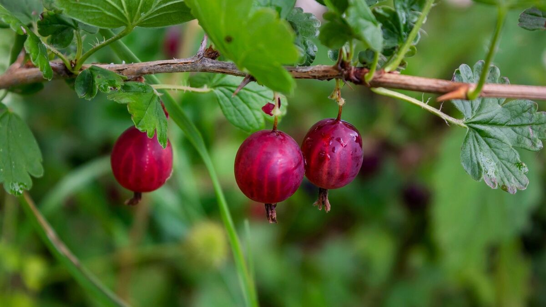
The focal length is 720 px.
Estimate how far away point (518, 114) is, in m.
0.168
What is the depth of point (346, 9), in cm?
14.7
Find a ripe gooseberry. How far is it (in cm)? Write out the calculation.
Location: (332, 155)
Edges: (321, 209), (339, 111)
Size in the image = sqrt((339 - 321)**2 + (209 - 111)**2) = 100 px
True size ~ 2.3 cm
Depth = focal length * true size / size in the image = 720 * 2.3 / 100 = 16.6 cm
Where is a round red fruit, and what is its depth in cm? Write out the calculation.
Location: (268, 168)
Edges: (270, 130), (270, 220)
Size in the image = 220 - 130 = 90 px
True size ~ 2.0 cm
Depth = focal length * true size / size in the image = 720 * 2.0 / 90 = 16.0 cm
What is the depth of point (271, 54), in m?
0.138
